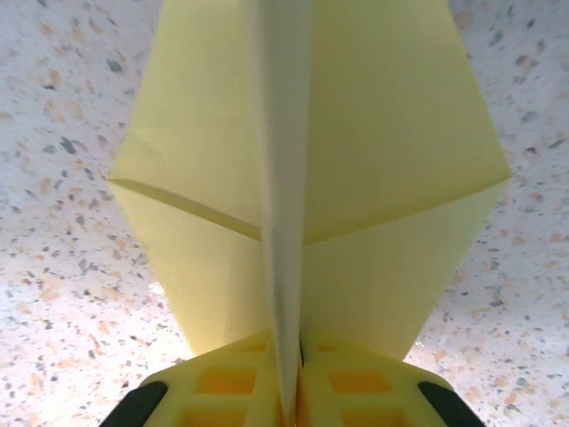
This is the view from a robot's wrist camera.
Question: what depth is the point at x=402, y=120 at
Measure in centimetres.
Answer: About 8.6 cm from the camera.

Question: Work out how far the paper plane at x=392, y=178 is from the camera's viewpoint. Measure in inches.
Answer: Maybe 3.5 in.

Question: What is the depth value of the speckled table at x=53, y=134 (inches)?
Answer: 3.8 in, roughly.

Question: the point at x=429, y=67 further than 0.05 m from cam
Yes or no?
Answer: Yes.

